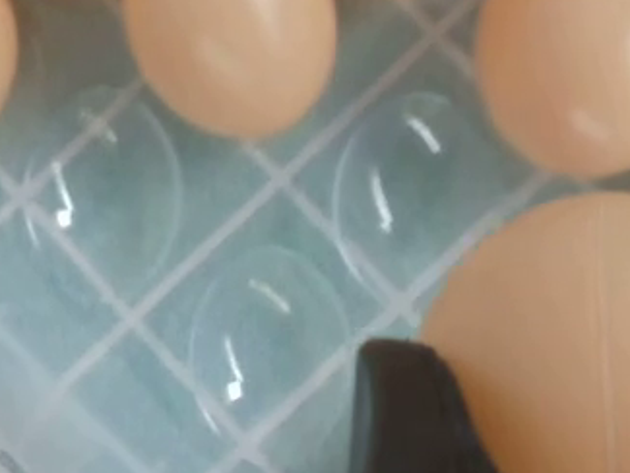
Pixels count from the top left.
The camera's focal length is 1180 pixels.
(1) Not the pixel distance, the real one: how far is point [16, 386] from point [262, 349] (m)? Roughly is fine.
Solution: 0.06
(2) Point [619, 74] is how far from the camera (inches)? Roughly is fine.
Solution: 9
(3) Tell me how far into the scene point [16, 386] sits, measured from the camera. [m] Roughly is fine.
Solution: 0.27
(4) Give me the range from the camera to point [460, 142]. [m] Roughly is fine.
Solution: 0.27
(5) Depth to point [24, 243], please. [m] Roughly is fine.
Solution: 0.28
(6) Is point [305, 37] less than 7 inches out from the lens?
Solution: No.
